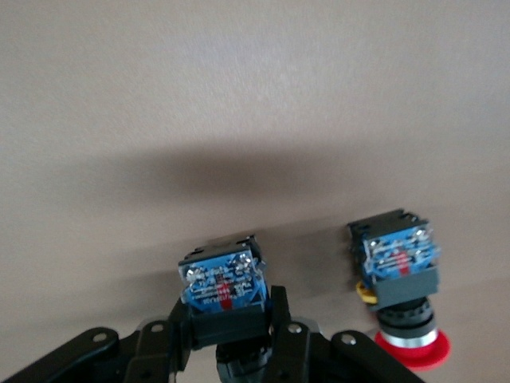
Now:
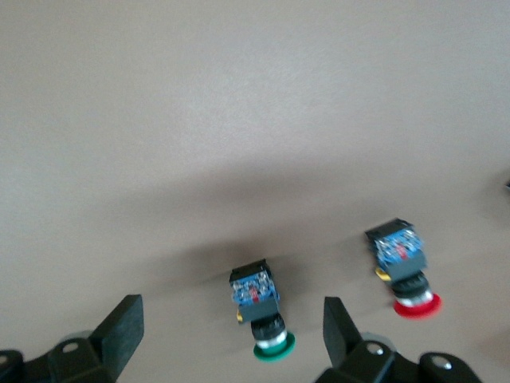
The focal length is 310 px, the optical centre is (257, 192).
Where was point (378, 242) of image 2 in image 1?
[368, 242]
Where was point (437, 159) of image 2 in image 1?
[479, 124]
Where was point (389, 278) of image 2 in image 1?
[375, 301]
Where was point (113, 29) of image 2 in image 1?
out of view
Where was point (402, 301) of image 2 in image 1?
[390, 338]
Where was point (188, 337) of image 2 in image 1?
hidden
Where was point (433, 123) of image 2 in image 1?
[484, 62]
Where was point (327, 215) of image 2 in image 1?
[292, 190]
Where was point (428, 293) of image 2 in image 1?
[431, 333]
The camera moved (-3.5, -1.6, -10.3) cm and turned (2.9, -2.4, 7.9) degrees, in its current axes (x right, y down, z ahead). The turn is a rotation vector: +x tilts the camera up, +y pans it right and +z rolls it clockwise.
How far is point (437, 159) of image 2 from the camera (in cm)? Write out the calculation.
Same point in image 1: (479, 124)
Lens distortion: small
Without the rotation = (479, 124) rotated by (-2.9, 2.4, -7.9) degrees = (486, 107)
Shift in y = 107 - 159 = -52 px
Pixels from centre = 107 - 192 = -85 px
Depth = (focal length · move down - pixels from centre · move ahead) / shift = (310 · (-1.6) - (-85) · (-10.3)) / (-52) = (-496 - 875.5) / (-52) = -1371.5 / (-52) = 26.4 cm
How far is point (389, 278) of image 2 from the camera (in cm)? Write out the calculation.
Same point in image 1: (375, 301)
Lens distortion: small
Without the rotation = (375, 301) rotated by (-2.9, 2.4, -7.9) degrees = (408, 302)
Shift in y = 302 - 278 = 24 px
Pixels from centre = 302 - 192 = 110 px
Depth = (focal length · move down - pixels from centre · move ahead) / shift = (310 · (-1.6) - 110 · (-10.3)) / 24 = (-496 - (-1133)) / 24 = 637 / 24 = 26.5 cm
